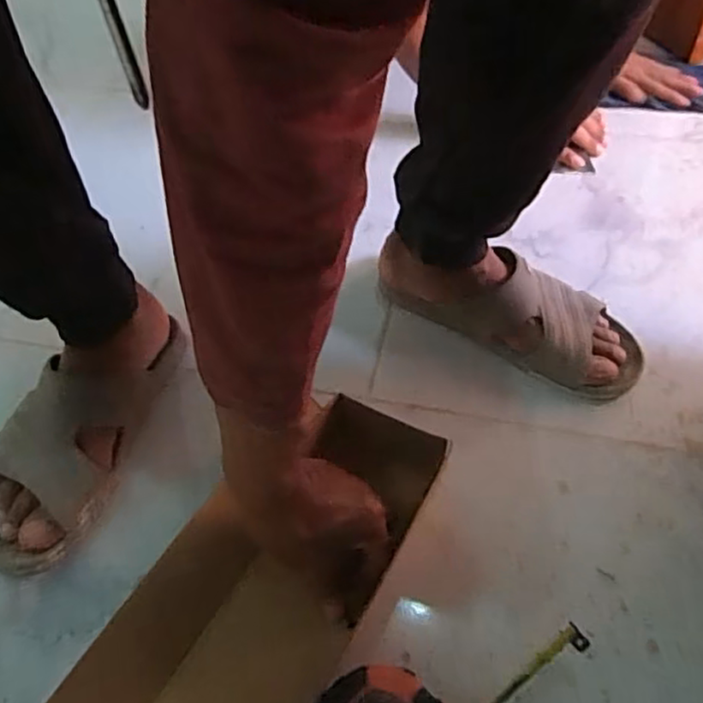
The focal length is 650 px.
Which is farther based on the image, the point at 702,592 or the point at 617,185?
the point at 617,185

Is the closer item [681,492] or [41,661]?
[41,661]

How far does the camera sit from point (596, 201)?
0.806 metres

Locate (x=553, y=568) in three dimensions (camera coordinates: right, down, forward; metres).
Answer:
(0.157, 0.169, 0.506)

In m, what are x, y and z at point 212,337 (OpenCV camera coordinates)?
(-0.072, -0.007, 0.337)

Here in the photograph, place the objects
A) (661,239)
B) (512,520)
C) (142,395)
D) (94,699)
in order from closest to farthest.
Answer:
(94,699) < (512,520) < (142,395) < (661,239)

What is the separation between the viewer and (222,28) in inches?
8.65

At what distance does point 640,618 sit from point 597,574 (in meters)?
0.041

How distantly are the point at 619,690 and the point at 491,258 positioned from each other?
363 millimetres

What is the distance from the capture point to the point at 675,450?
0.570m

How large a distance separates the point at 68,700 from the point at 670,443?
51.3 cm

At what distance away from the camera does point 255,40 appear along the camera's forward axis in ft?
0.712

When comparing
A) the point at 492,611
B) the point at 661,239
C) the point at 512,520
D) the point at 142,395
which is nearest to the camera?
the point at 492,611

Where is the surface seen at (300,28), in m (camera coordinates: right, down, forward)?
(-0.016, -0.104, 0.214)

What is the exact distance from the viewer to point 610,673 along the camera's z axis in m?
0.451

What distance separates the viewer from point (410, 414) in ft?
1.997

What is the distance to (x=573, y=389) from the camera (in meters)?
0.604

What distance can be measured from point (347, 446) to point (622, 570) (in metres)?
0.233

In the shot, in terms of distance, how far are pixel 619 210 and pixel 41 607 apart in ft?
2.399

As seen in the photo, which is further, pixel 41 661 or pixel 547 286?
pixel 547 286

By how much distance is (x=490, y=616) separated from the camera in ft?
1.582

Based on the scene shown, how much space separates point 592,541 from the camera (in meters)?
0.517

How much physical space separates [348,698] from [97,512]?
0.823ft
